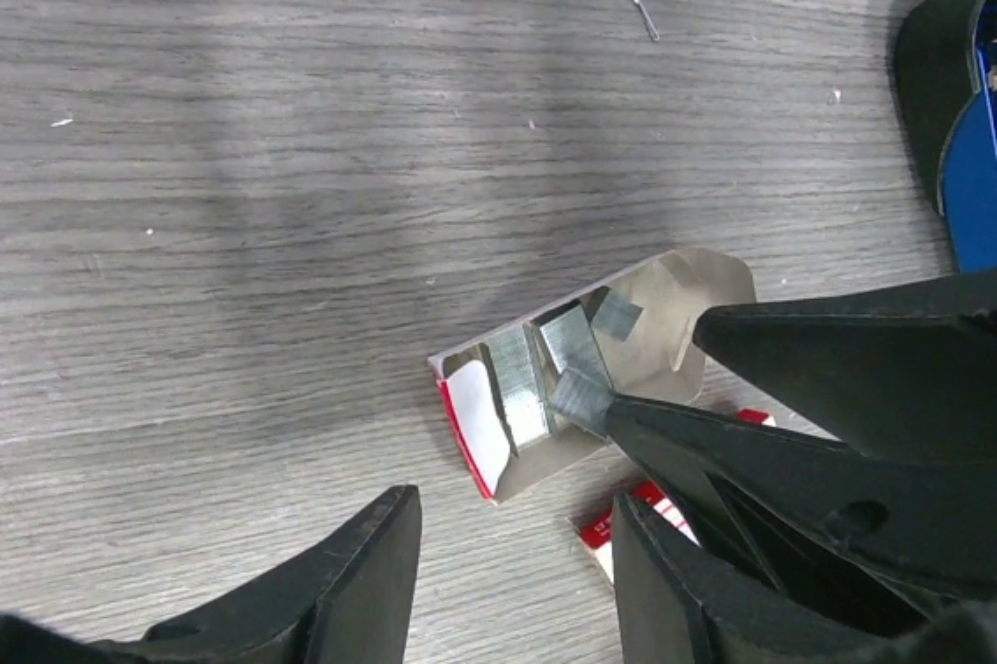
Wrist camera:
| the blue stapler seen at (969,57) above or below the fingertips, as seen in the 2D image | above |
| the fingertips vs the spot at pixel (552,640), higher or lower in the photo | higher |
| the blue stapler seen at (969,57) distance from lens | 176 millimeters |
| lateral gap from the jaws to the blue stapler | right by 117 millimeters |
